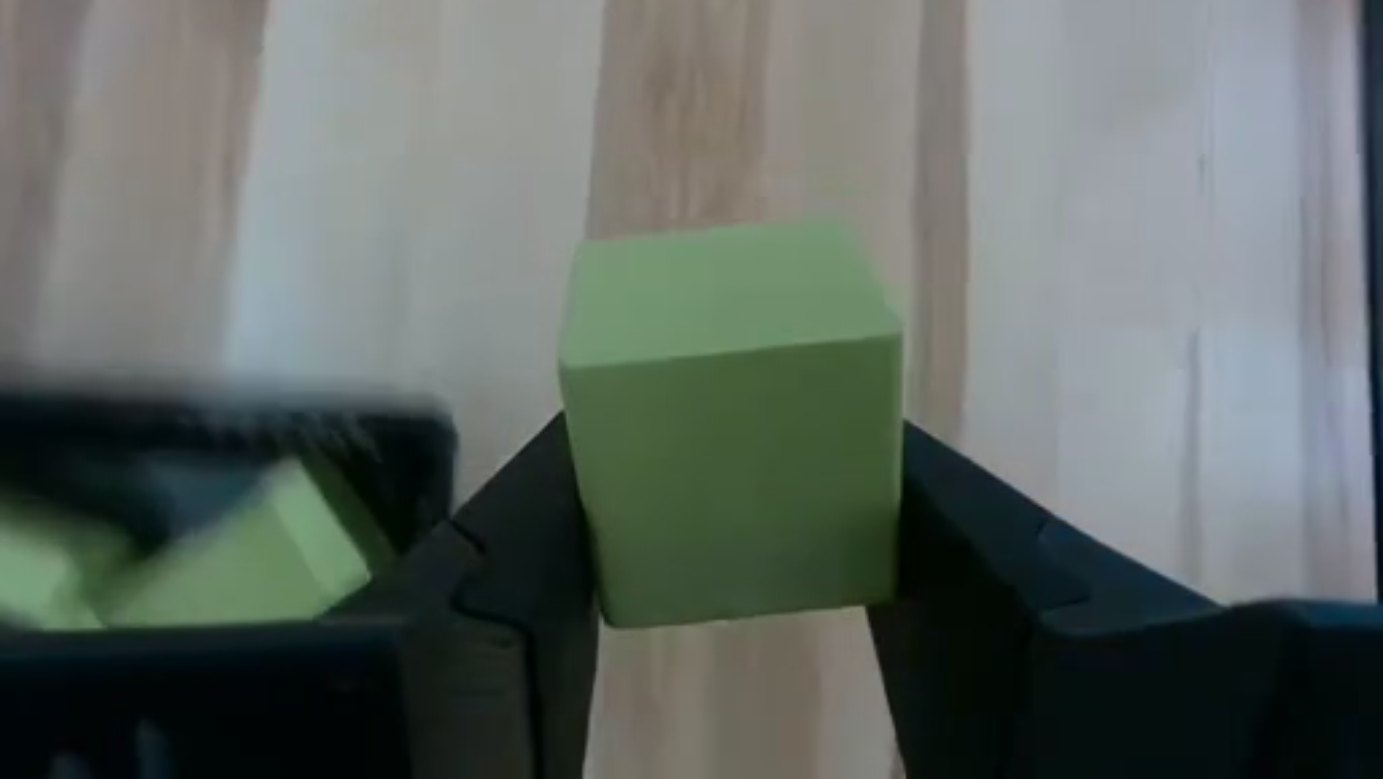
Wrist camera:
Prompt: What gripper opening do I need for the green cube near x=729, y=338 (centimeters)? Digits only.
Response: 3.1

Prompt: what is distance of the green cube near x=729, y=338 to the camera
Use centimeters. Digits only.
Response: 8.1

